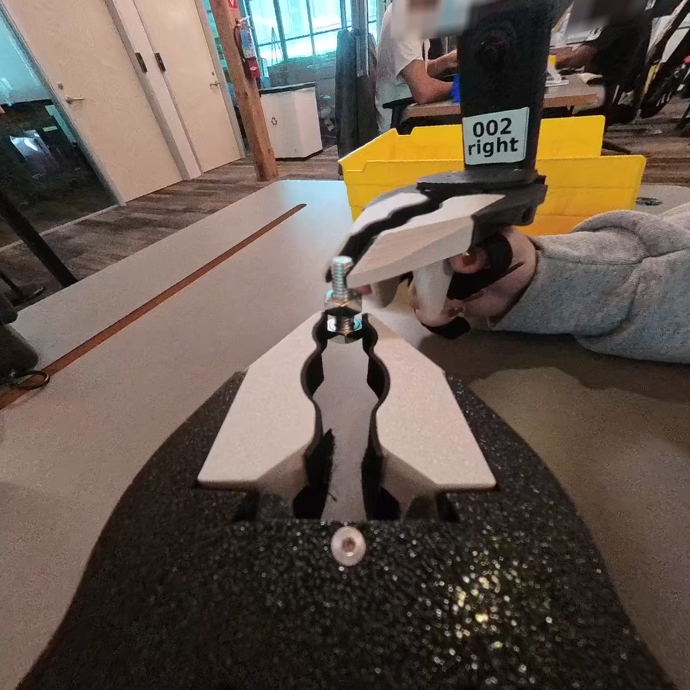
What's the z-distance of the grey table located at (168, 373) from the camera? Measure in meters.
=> 0.256 m
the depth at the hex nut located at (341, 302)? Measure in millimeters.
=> 127 mm
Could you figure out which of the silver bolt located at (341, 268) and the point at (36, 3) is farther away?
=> The point at (36, 3)
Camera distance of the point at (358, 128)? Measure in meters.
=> 1.637 m
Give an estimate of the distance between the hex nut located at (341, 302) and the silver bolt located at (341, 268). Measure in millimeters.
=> 14 mm
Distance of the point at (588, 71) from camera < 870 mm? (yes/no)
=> No
